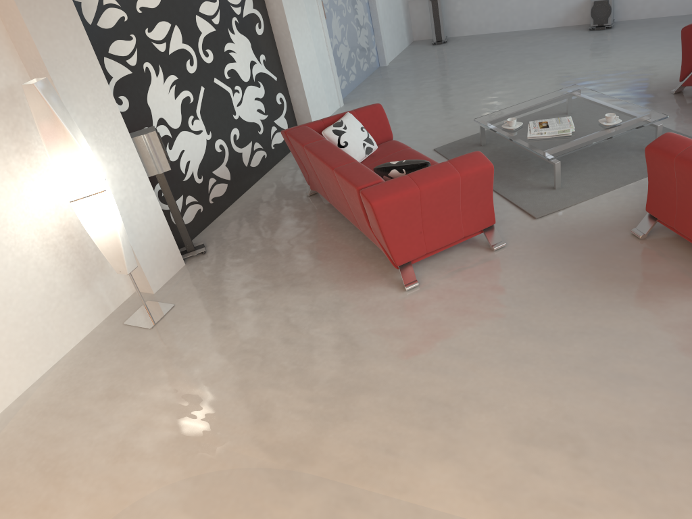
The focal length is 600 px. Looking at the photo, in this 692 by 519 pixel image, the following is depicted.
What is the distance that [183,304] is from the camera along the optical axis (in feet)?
14.7

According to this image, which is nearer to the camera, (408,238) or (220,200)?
(408,238)

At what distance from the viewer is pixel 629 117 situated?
4.87 meters

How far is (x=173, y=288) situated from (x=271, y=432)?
1873mm

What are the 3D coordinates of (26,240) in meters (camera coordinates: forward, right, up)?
(3.93, -2.10, 0.12)

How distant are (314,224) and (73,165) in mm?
2010

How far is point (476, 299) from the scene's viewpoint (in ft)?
12.6

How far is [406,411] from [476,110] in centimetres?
422

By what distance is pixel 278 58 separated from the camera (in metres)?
6.25

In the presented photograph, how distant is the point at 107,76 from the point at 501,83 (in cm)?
447

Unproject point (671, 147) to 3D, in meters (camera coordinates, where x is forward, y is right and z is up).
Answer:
(3.57, 1.94, 0.67)

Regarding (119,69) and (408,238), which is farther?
(119,69)

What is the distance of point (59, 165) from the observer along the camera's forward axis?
368cm

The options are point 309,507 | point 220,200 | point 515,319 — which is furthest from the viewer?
point 220,200

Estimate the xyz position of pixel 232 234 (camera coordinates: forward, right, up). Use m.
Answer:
(5.25, -1.00, 0.22)

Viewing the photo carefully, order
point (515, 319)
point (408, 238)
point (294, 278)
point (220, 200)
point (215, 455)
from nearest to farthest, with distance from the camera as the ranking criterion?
point (215, 455)
point (515, 319)
point (408, 238)
point (294, 278)
point (220, 200)

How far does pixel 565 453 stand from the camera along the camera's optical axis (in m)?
2.77

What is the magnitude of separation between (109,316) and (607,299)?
3.50 m

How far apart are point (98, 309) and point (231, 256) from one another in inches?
43.0

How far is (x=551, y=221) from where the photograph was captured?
14.4 ft

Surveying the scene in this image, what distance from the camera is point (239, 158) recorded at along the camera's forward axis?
581 cm

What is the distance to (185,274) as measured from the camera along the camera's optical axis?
15.9 ft
